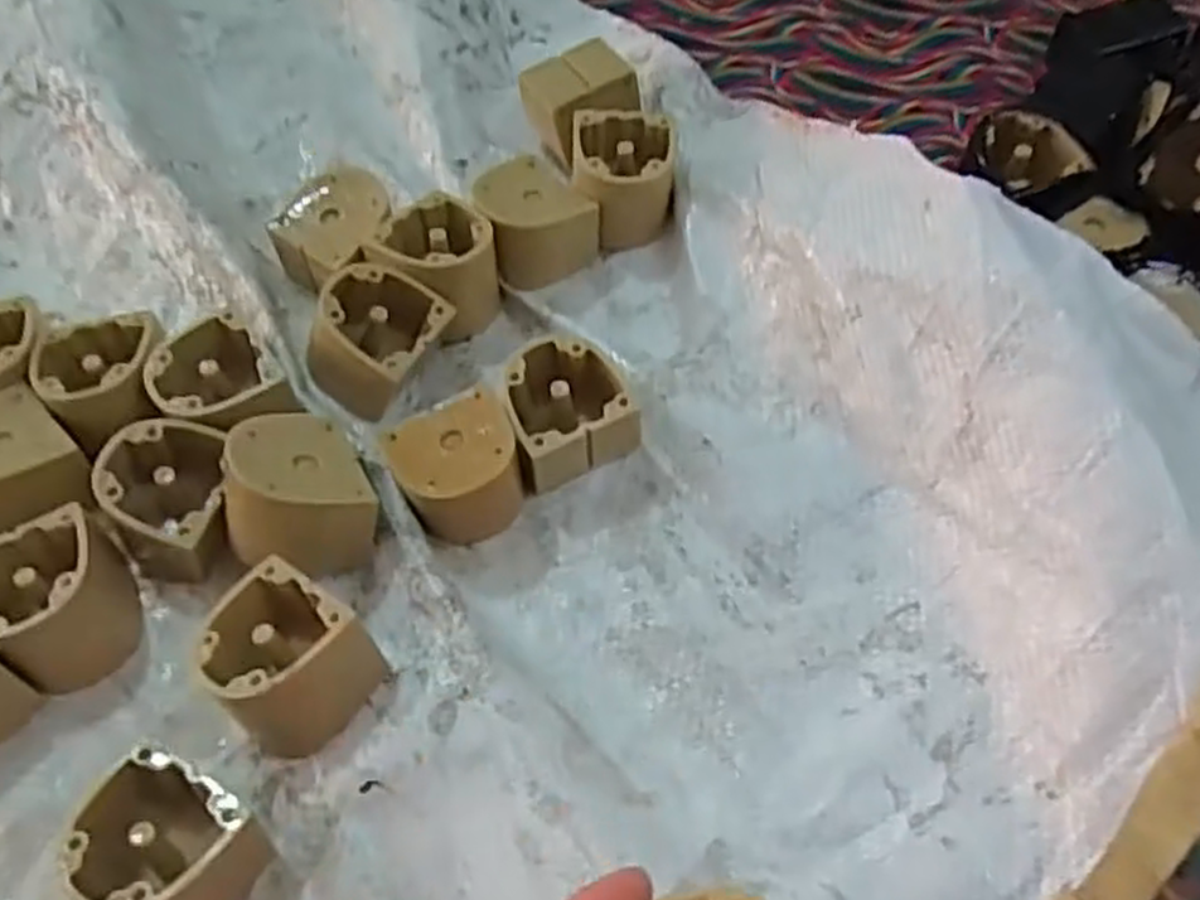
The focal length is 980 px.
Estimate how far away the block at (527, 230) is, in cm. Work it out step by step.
Edge pixels: (517, 156), (563, 278)
Real size: about 6.0 cm
Size in the image = sqrt((563 - 517)^2 + (278 - 156)^2) = 130 px
Distance = focal length * real size / size in the image = 980 * 6.0 / 130 = 45.2 cm
